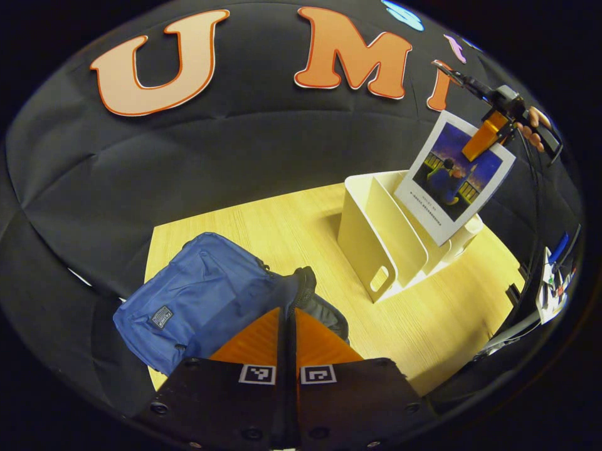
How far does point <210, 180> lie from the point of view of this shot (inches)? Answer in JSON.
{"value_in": 20.1}
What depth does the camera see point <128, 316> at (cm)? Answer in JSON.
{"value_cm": 22.1}
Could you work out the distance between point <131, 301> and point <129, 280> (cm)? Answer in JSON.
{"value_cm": 36.3}
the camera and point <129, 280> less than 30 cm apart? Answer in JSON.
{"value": false}
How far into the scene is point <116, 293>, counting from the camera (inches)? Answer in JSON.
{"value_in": 16.6}
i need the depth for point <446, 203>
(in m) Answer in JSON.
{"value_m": 0.296}
